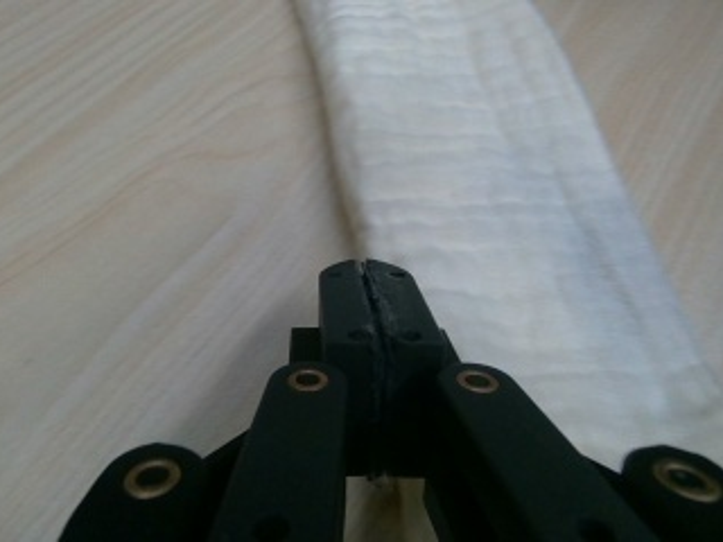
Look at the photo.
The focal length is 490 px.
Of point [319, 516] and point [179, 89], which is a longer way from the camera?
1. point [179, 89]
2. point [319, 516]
1
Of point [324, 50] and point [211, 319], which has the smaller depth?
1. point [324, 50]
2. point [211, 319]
2
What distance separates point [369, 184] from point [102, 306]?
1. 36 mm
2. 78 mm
2
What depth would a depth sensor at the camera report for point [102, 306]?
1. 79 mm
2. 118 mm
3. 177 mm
2
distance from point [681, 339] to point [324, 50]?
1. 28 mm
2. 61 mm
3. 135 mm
3
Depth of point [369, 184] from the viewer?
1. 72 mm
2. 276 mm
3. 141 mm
3
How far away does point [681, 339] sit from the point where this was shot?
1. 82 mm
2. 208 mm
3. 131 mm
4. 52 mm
3
